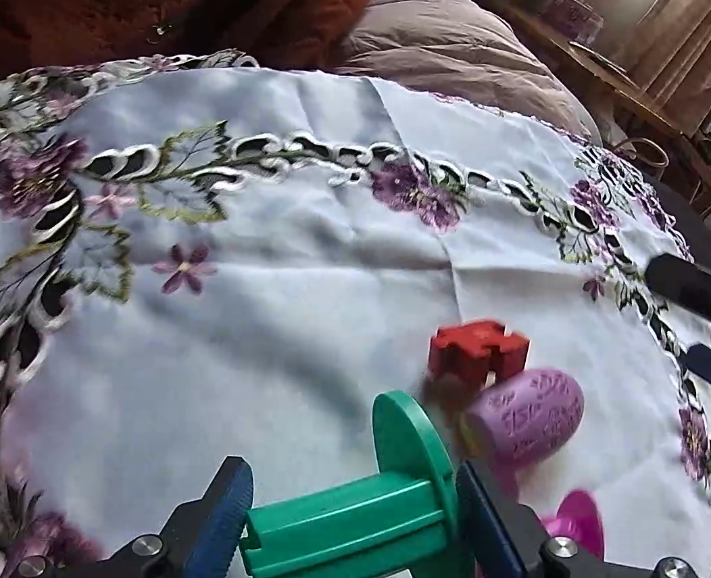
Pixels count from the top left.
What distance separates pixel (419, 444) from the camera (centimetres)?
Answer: 10.5
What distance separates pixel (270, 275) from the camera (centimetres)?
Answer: 19.0
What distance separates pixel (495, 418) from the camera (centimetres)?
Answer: 16.1
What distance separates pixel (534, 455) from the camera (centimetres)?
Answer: 16.1
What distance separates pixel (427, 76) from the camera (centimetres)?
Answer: 46.1
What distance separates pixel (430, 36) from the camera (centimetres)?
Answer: 48.5
